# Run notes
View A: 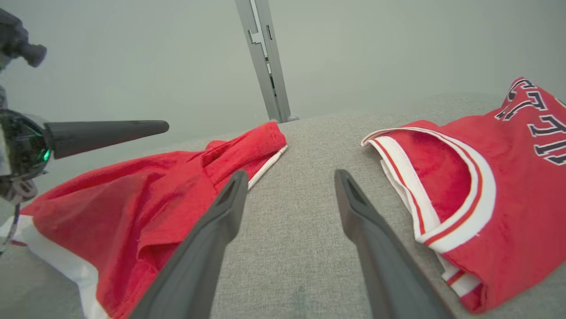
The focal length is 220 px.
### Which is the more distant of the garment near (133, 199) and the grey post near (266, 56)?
grey post

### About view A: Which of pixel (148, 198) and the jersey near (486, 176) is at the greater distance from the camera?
pixel (148, 198)

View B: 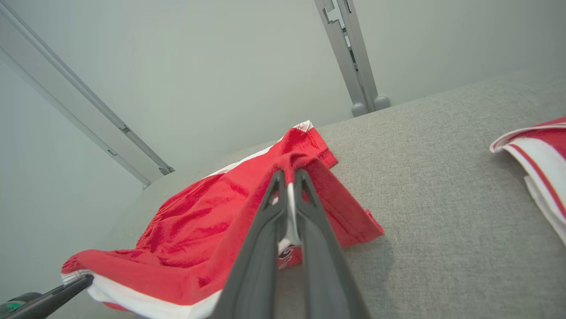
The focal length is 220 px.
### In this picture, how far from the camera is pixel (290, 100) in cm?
67.1

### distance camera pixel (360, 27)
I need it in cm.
49.9

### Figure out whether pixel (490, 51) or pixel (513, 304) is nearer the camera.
pixel (513, 304)

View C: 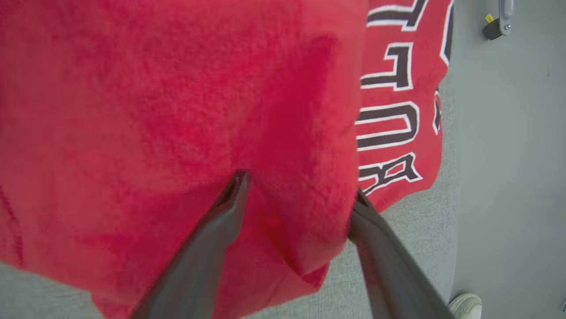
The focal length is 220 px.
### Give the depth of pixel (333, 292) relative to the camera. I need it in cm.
13.9

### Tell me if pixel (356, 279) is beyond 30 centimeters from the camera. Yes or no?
no

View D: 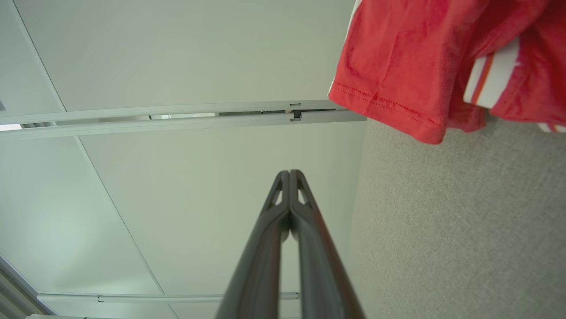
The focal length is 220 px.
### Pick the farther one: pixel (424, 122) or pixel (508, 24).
pixel (424, 122)

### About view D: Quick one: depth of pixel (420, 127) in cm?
13.5

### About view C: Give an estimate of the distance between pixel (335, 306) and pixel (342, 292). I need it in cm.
1.0

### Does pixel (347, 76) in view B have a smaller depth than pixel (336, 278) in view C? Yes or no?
no

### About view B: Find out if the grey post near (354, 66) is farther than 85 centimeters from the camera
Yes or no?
no

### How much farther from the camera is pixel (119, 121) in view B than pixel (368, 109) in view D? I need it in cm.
75.2

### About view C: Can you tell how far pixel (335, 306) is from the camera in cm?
14.1

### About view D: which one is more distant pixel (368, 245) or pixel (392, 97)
pixel (368, 245)

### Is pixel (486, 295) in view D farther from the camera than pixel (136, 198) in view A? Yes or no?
no

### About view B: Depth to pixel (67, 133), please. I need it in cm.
82.8

